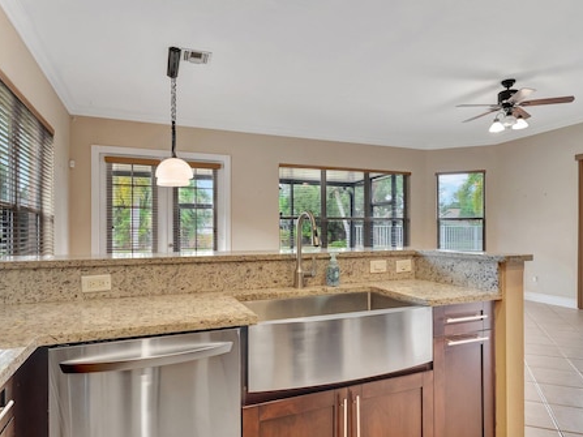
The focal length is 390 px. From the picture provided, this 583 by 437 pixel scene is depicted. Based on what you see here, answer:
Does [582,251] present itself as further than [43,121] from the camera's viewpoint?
Yes

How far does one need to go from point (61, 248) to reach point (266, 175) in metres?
2.80

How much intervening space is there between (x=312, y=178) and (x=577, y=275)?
4106mm

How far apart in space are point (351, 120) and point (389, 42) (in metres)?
2.34

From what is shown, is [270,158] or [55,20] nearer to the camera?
[55,20]

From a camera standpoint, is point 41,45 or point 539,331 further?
point 539,331

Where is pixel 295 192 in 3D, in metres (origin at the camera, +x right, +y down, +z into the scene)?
(0.07, -0.40, 6.14)

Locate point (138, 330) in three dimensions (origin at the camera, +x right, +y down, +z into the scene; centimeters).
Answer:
(-51, 37, 130)

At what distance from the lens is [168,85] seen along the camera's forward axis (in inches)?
169

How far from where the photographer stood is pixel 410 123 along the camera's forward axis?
577 cm

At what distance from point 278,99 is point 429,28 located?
209cm

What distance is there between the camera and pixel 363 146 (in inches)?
259

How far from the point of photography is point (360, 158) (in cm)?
655

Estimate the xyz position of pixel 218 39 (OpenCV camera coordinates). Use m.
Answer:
(-0.59, -1.46, 3.30)

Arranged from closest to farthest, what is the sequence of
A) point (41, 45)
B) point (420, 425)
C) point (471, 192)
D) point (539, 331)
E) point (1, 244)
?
point (420, 425) → point (1, 244) → point (41, 45) → point (539, 331) → point (471, 192)

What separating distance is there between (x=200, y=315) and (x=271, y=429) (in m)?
0.53

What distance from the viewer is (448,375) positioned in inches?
71.4

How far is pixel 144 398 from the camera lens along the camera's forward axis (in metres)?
1.29

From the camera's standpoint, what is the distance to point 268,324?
150 centimetres

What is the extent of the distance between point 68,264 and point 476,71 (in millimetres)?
3872

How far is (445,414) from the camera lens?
180 cm

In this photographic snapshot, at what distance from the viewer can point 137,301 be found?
173 centimetres

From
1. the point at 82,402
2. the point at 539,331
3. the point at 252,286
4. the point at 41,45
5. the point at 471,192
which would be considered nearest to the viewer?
the point at 82,402
